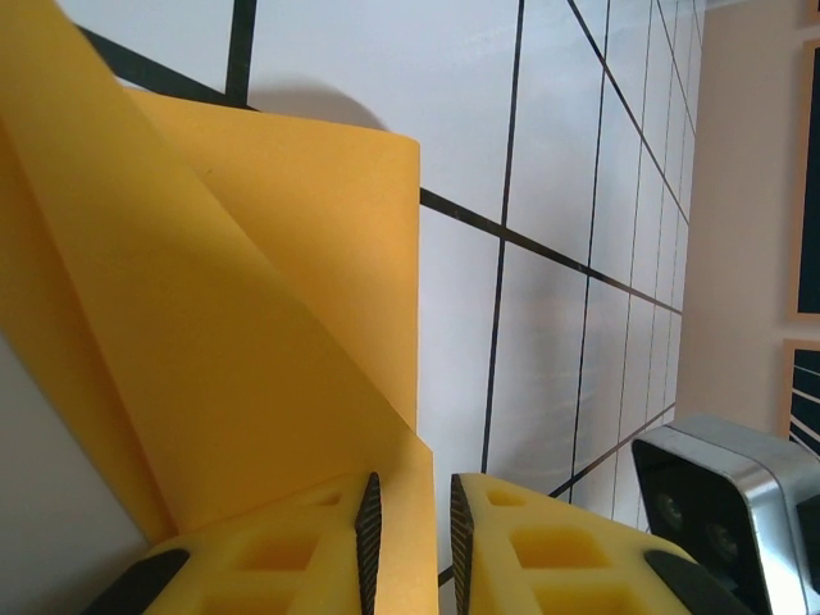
The orange-yellow paper sheet at (209,274) is located 5.4 centimetres from the end effector's fingertips.
